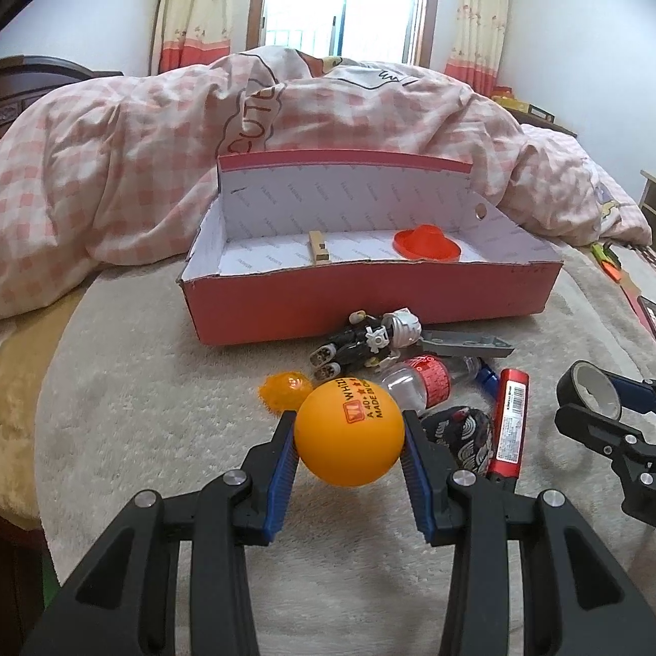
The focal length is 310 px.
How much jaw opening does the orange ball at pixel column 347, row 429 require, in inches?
1.4in.
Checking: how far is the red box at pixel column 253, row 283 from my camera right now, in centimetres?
16.1cm.
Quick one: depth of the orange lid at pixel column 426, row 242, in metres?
0.281m.
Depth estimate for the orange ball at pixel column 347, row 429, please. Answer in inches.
3.6in.
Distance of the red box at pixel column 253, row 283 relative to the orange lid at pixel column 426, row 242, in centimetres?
18.6cm.
